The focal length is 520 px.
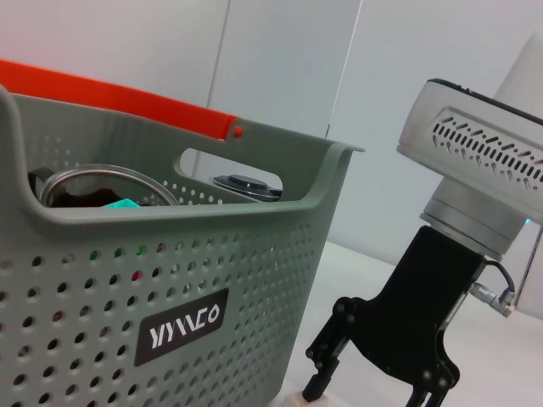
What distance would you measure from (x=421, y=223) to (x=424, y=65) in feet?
0.897

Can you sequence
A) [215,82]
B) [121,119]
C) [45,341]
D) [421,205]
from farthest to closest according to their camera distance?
[421,205]
[215,82]
[121,119]
[45,341]

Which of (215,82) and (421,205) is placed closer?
(215,82)

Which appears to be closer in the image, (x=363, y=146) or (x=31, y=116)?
(x=31, y=116)

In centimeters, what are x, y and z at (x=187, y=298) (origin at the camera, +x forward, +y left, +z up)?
(22.7, 3.4, -4.0)

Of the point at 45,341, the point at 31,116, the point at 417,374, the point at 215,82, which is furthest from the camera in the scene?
the point at 215,82

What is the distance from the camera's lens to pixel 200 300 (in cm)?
23.6

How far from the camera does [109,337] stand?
0.641ft

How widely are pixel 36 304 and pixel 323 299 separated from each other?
1.645 ft

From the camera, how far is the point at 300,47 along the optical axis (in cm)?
80.5

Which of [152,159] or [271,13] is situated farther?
[271,13]

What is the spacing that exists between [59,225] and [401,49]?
2.845 ft

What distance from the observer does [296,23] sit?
2.533 ft

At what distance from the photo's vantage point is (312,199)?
30.0cm

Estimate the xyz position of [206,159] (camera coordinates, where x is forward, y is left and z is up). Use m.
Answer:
(0.666, 0.077, 0.061)

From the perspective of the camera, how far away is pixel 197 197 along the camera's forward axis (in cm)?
45.7

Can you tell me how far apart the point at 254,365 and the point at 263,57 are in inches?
20.08

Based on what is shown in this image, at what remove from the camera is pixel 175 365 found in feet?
0.768

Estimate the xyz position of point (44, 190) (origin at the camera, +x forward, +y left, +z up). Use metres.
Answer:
(0.278, 0.118, 0.009)

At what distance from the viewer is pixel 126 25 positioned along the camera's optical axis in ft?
1.633

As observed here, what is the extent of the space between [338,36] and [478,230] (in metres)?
0.692

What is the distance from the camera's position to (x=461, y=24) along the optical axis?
87.0cm

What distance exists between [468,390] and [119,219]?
428 millimetres
